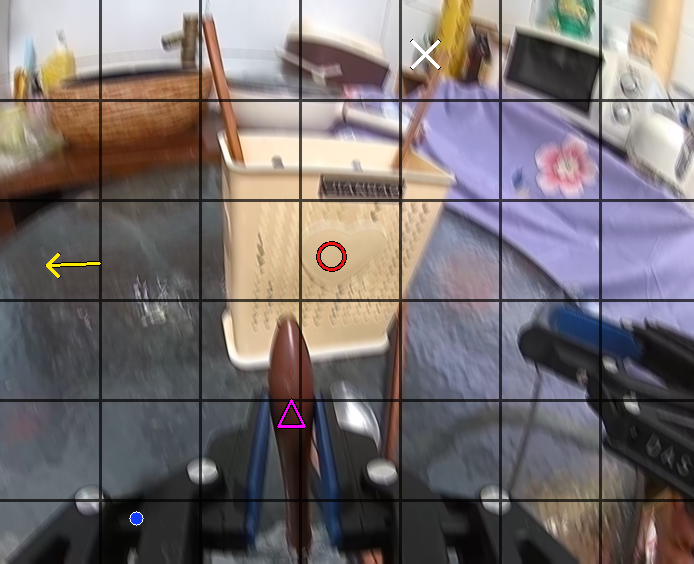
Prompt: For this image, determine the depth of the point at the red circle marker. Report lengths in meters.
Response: around 0.229 metres

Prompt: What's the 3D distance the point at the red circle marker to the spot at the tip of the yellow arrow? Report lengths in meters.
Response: around 0.319 metres

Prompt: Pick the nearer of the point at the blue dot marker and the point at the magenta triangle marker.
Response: the point at the blue dot marker

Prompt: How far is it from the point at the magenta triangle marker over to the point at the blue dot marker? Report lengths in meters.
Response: around 0.060 metres

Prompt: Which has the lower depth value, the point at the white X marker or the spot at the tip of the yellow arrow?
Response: the spot at the tip of the yellow arrow

